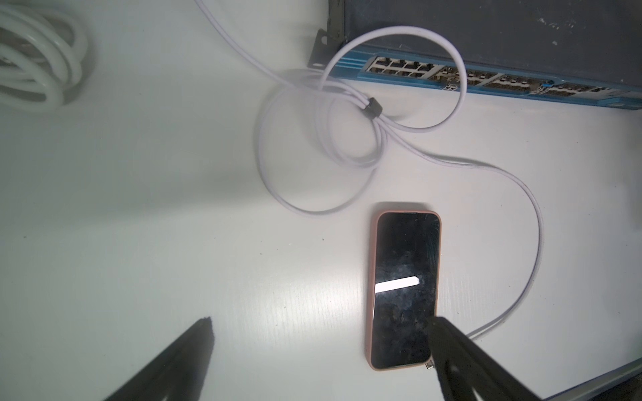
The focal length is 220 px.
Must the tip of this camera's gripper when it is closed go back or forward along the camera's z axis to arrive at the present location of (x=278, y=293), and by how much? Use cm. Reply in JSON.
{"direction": "forward", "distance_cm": 10.9}

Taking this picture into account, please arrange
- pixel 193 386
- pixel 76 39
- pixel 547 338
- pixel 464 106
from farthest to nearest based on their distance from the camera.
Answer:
pixel 547 338, pixel 464 106, pixel 76 39, pixel 193 386

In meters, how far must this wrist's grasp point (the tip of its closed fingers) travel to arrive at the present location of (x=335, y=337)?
0.14

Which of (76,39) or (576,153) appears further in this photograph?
(576,153)

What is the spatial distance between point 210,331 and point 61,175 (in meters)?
0.17

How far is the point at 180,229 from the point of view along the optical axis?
0.18 m

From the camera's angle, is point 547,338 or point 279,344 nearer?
point 279,344

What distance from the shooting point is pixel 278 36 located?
0.647 ft

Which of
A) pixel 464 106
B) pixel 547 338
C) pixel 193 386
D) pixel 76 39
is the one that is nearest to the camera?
pixel 193 386

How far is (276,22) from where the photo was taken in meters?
0.20

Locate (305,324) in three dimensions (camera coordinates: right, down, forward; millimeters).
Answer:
(-14, 111, 211)

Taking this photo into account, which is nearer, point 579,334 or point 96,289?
point 96,289

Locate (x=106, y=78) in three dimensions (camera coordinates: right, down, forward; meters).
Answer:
(-0.161, -0.086, 0.169)

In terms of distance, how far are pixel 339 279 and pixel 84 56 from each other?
0.862 ft

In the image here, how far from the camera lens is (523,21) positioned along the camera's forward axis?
0.675 ft

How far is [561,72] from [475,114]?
7.5 cm

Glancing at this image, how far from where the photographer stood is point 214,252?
7.51 inches

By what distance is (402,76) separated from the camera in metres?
0.22

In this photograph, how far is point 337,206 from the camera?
0.705ft

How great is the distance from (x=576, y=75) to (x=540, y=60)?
1.99 inches

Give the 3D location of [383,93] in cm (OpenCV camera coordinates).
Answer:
(6.2, -9.8, 22.2)

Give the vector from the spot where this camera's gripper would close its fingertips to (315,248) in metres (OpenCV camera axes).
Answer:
(-0.005, -0.007, 0.116)

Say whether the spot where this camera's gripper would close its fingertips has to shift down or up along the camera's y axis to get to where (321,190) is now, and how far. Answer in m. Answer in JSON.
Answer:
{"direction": "up", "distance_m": 0.058}

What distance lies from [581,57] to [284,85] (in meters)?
0.30

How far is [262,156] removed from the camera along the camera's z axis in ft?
0.65

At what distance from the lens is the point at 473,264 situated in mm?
255

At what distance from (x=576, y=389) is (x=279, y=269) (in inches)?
17.08
